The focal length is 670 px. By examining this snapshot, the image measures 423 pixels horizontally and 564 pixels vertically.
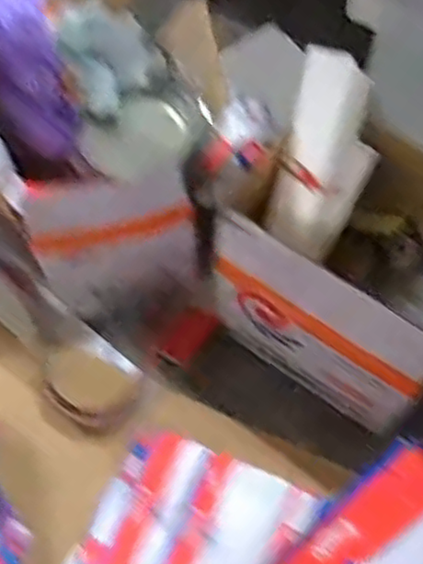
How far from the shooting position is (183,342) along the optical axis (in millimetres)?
1255

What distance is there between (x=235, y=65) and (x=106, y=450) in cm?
89.3

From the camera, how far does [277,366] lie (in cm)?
119.6

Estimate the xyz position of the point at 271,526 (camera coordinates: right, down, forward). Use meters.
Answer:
(0.094, 0.385, 1.024)

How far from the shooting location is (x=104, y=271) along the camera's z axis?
120.5 cm

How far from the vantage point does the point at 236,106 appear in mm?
973

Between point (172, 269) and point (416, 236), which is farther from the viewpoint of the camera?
point (172, 269)

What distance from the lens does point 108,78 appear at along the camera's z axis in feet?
3.33

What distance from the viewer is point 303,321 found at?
0.99 meters

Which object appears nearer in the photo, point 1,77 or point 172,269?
point 1,77

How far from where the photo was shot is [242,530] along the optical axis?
3.369 feet

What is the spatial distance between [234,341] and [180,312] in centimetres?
11.4

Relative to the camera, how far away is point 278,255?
0.88 meters

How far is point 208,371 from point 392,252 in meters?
0.41

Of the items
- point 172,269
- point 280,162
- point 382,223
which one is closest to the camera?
point 280,162

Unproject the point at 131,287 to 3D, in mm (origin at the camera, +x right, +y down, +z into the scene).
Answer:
(-147, 10, 1222)

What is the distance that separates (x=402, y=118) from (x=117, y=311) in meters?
0.61

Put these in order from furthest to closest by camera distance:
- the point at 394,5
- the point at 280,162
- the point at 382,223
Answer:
the point at 382,223, the point at 280,162, the point at 394,5

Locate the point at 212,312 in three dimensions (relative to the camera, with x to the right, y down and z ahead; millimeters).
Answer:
(3, 58, 1235)

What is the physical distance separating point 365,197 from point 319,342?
242 mm

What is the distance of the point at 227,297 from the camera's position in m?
1.11

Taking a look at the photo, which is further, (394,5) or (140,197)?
(140,197)

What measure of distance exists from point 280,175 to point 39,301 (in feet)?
1.73
